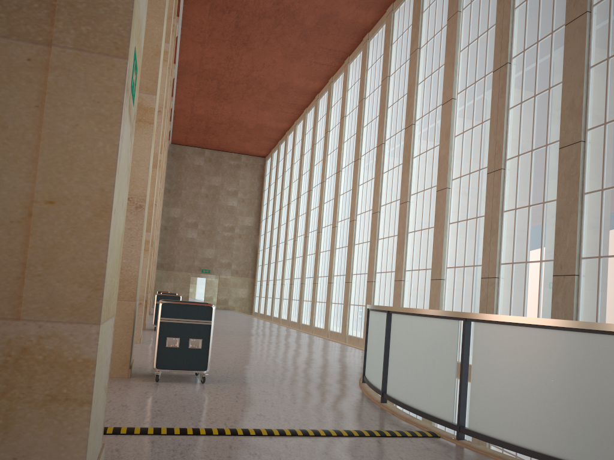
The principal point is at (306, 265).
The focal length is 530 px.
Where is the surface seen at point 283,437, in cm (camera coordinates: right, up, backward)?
(-29, -220, -675)

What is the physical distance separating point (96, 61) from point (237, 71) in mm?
35370

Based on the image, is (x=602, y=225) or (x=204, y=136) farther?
(x=204, y=136)

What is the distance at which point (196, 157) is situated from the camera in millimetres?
57683

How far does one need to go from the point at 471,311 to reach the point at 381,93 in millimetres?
14278

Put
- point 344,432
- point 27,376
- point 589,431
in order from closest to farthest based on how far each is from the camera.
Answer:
point 27,376, point 589,431, point 344,432

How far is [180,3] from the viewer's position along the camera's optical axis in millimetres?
28752

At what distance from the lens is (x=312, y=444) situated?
652 cm

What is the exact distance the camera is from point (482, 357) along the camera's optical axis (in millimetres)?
7040

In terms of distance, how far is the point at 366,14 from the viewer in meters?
28.6

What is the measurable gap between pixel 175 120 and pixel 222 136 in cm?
548

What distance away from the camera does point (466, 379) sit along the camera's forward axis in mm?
7313

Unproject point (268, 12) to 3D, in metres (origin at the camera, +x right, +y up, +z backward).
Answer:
(-2.12, 13.88, -29.14)

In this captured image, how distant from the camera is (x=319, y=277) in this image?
35.5 metres

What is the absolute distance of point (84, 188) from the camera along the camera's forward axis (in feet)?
13.1

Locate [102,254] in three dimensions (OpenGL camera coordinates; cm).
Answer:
(-155, 8, -402)

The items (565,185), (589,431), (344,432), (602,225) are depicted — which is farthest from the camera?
(565,185)

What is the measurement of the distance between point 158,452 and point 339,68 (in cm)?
3356

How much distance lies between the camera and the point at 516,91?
16856 mm

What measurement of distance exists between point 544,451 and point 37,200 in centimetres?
586

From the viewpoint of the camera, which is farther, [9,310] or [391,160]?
[391,160]

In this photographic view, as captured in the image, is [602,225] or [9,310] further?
[602,225]

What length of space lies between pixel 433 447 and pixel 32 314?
511 cm
